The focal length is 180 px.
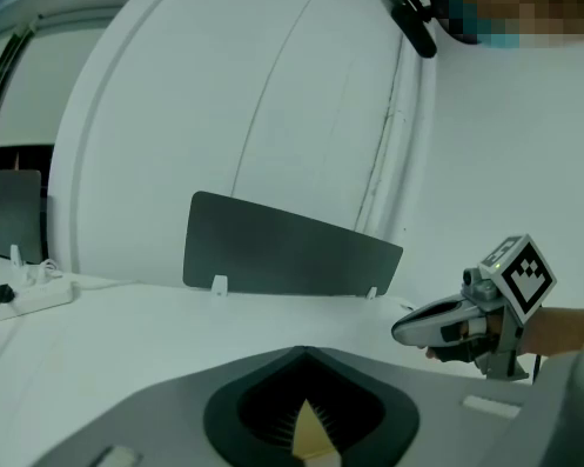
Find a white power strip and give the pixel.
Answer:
[40, 298]

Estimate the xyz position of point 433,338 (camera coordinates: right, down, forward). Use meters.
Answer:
(0.155, 0.111, 0.139)

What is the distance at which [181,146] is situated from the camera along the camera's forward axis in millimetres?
433

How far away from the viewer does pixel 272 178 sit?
558 millimetres

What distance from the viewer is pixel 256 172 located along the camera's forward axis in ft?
1.759

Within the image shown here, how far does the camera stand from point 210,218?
39.3 cm

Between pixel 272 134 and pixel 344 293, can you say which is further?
pixel 344 293

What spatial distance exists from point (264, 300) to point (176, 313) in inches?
9.10

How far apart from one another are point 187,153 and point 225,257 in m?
0.306

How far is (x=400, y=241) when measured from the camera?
0.741m

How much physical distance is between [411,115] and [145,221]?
124.6 centimetres

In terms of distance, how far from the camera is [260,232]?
1.465 feet

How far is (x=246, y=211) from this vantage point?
42.1 centimetres

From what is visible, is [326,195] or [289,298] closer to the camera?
[289,298]

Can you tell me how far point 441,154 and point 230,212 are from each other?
1058 mm

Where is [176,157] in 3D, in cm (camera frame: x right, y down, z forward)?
(-31.2, -21.5, 43.3)

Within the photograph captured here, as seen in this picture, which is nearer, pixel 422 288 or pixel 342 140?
pixel 342 140

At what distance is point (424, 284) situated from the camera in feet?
2.397
